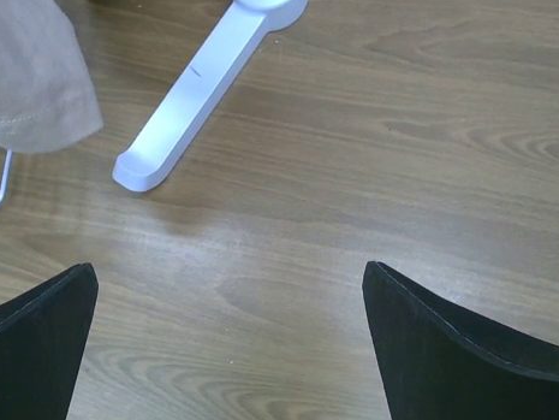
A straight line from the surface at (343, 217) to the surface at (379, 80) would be 10.7 cm long.
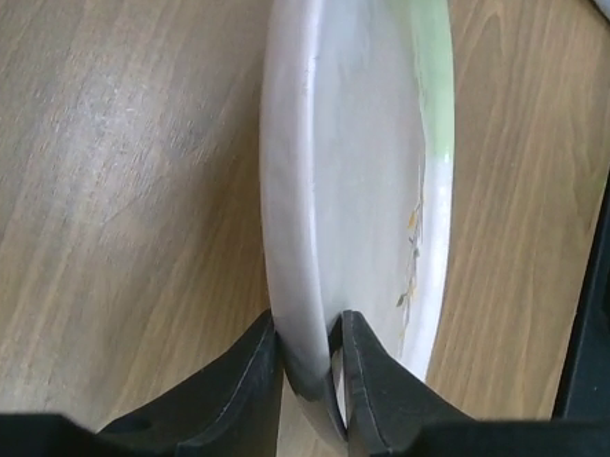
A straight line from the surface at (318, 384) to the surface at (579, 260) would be 29.7 cm long.
